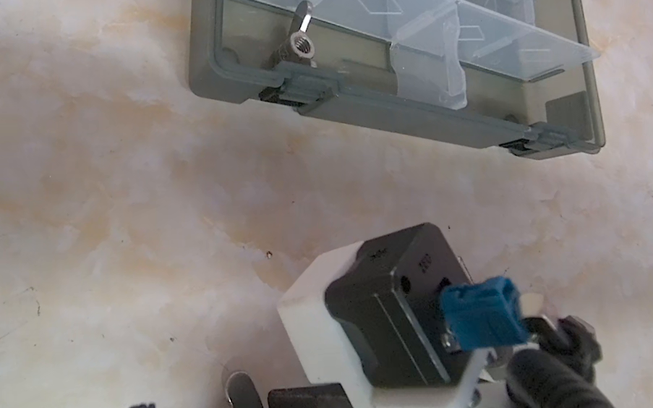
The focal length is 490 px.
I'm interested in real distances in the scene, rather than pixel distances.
The straight-line distance between pixel x=381, y=130 and pixel x=615, y=263 is 250 mm.
The picture puts pixel x=615, y=263 at a depth of 457 mm.
Of the pair pixel x=381, y=130 and pixel x=129, y=139, the one farther out is pixel x=381, y=130.
Measured point to point, pixel x=147, y=241 and pixel x=284, y=377 are 99 mm apart.
The camera is separated from pixel x=284, y=377 by 262 mm.
Subtracting the depth of pixel x=147, y=241 from that of pixel x=361, y=30 gives 89 mm.
